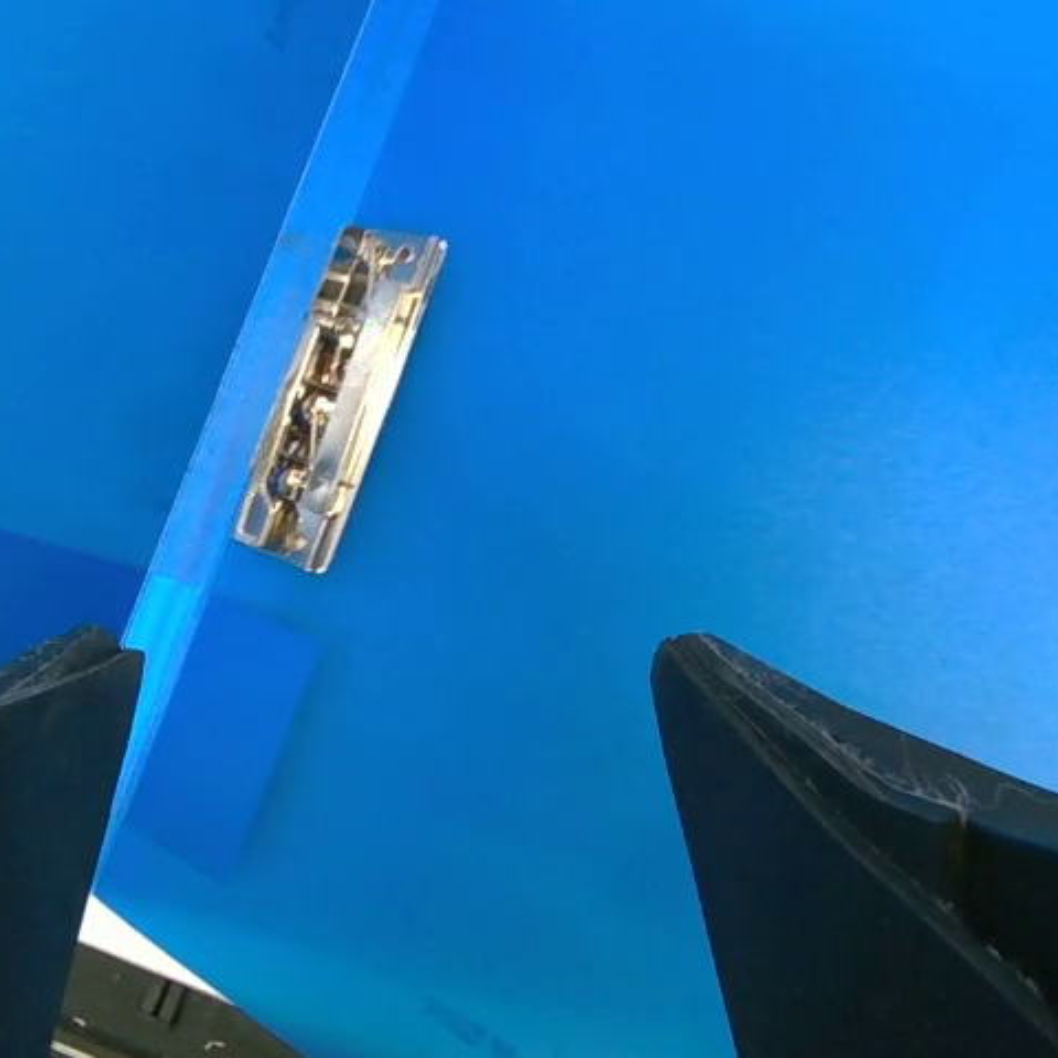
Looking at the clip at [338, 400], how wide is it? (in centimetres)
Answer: 3.1
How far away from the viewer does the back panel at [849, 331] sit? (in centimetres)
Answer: 27.8
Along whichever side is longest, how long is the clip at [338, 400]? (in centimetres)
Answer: 10.1
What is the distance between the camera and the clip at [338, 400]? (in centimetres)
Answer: 28.0
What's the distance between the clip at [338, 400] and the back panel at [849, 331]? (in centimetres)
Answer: 15.1
